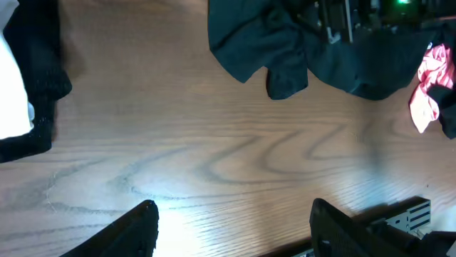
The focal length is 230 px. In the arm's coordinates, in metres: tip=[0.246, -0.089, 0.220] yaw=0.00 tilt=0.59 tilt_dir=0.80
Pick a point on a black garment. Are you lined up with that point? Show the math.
Black garment: pixel (32, 29)
Going straight down, the gripper lands at: (154, 147)
Gap right in the picture ≈ -0.108 m
Gap up in the picture ≈ 0.113 m
Picture right, in the arm's axes = (cos(yaw), sin(yaw)) = (cos(0.00), sin(0.00)) = (1.000, 0.000)
Picture up, in the arm's axes = (-sin(yaw), cos(yaw)) = (0.000, 1.000)
Move = gap right × picture right + gap up × picture up = -0.108 × (1.000, 0.000) + 0.113 × (0.000, 1.000) = (-0.108, 0.113) m
Goal = tip + move = (0.246, -0.089) + (-0.108, 0.113) = (0.138, 0.024) m
Distance to move = √((-0.108)² + 0.113²) = 0.156 m
Lined up (within 0.02 m)? 0.156 ≥ 0.02, so no
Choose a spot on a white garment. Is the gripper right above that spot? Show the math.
White garment: pixel (16, 125)
Going straight down, the gripper lands at: (154, 147)
Gap right in the picture ≈ -0.116 m
Gap up in the picture ≈ 0.032 m
Picture right, in the arm's axes = (cos(yaw), sin(yaw)) = (cos(0.00), sin(0.00)) = (1.000, 0.000)
Picture up, in the arm's axes = (-sin(yaw), cos(yaw)) = (0.000, 1.000)
Move = gap right × picture right + gap up × picture up = -0.116 × (1.000, 0.000) + 0.032 × (0.000, 1.000) = (-0.116, 0.032) m
Goal = tip + move = (0.246, -0.089) + (-0.116, 0.032) = (0.130, -0.057) m
Distance to move = √((-0.116)² + 0.032²) = 0.120 m
Lined up (within 0.02 m)? 0.120 ≥ 0.02, so no
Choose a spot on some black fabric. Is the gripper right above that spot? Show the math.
Black fabric: pixel (260, 36)
Going straight down, the gripper lands at: (154, 147)
Gap right in the picture ≈ 0.149 m
Gap up in the picture ≈ 0.161 m
Picture right, in the arm's axes = (cos(yaw), sin(yaw)) = (cos(0.00), sin(0.00)) = (1.000, 0.000)
Picture up, in the arm's axes = (-sin(yaw), cos(yaw)) = (0.000, 1.000)
Move = gap right × picture right + gap up × picture up = 0.149 × (1.000, 0.000) + 0.161 × (0.000, 1.000) = (0.149, 0.161) m
Goal = tip + move = (0.246, -0.089) + (0.149, 0.161) = (0.395, 0.072) m
Distance to move = √(0.149² + 0.161²) = 0.219 m
Lined up (within 0.02 m)? 0.219 ≥ 0.02, so no
